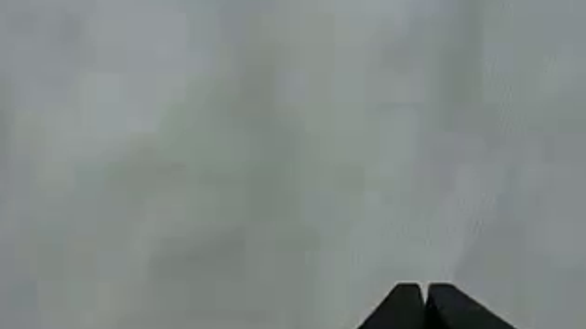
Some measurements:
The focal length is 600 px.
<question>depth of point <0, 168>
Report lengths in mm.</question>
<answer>Approximately 143 millimetres</answer>
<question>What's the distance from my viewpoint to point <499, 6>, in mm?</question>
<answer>Approximately 179 millimetres</answer>
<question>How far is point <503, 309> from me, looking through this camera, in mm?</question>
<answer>Approximately 161 millimetres</answer>
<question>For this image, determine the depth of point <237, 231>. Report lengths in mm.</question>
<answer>Approximately 151 millimetres</answer>
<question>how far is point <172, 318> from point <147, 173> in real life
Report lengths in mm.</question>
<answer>Approximately 35 millimetres</answer>
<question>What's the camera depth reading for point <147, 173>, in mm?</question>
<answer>Approximately 149 millimetres</answer>
